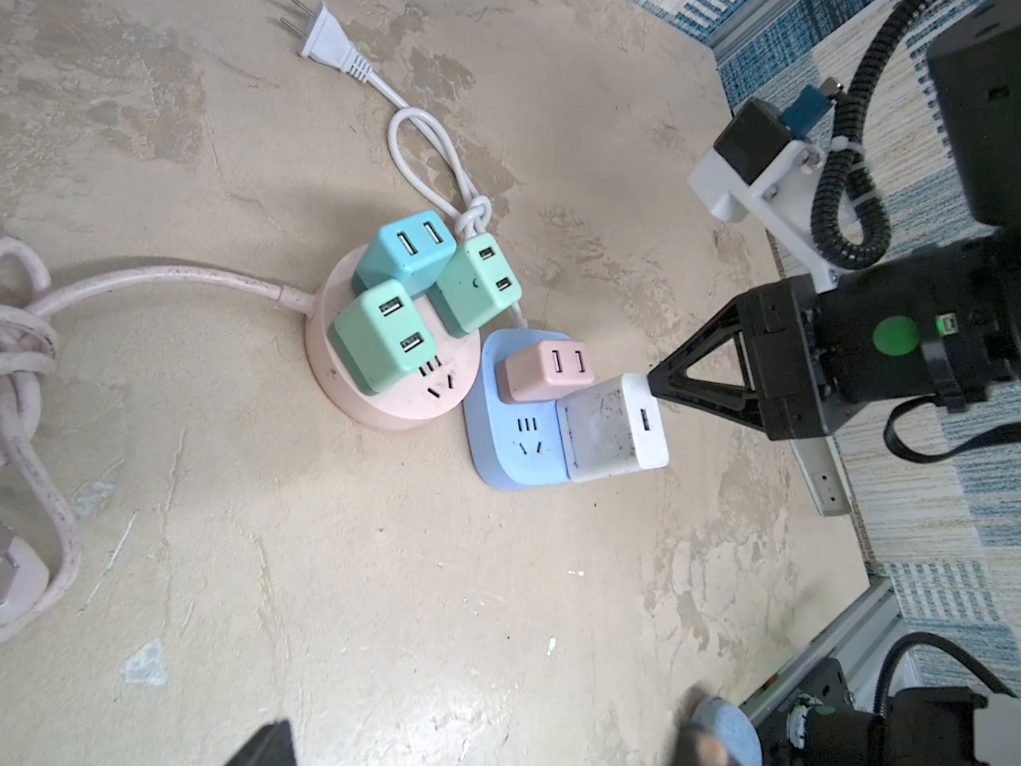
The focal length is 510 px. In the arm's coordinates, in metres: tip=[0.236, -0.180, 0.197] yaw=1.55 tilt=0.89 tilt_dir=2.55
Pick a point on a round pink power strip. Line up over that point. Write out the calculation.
Round pink power strip: pixel (435, 387)
Spot straight below the gripper: (261, 603)
Error right in the picture ≈ 0.079 m
Error up in the picture ≈ 0.108 m
Picture right, in the arm's axes = (cos(yaw), sin(yaw)) = (cos(1.55), sin(1.55)) = (0.021, 1.000)
Picture up, in the arm's axes = (-sin(yaw), cos(yaw)) = (-1.000, 0.021)
Move = error right * picture right + error up * picture up = 0.079 * (0.021, 1.000) + 0.108 * (-1.000, 0.021) = (-0.106, 0.081) m
Target = tip + move = (0.236, -0.180) + (-0.106, 0.081) = (0.130, -0.099) m
Length of the move = sqrt((-0.106)^2 + 0.081^2) = 0.133 m
Lined up already (within 0.02 m)? 0.133 >= 0.02, so no
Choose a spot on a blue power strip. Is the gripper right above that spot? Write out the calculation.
Blue power strip: pixel (516, 444)
Spot straight below the gripper: (261, 603)
Error right in the picture ≈ 0.136 m
Error up in the picture ≈ 0.082 m
Picture right, in the arm's axes = (cos(yaw), sin(yaw)) = (cos(1.55), sin(1.55)) = (0.021, 1.000)
Picture up, in the arm's axes = (-sin(yaw), cos(yaw)) = (-1.000, 0.021)
Move = error right * picture right + error up * picture up = 0.136 * (0.021, 1.000) + 0.082 * (-1.000, 0.021) = (-0.079, 0.138) m
Target = tip + move = (0.236, -0.180) + (-0.079, 0.138) = (0.157, -0.042) m
Length of the move = sqrt((-0.079)^2 + 0.138^2) = 0.159 m
Lined up (within 0.02 m)? 0.159 >= 0.02, so no
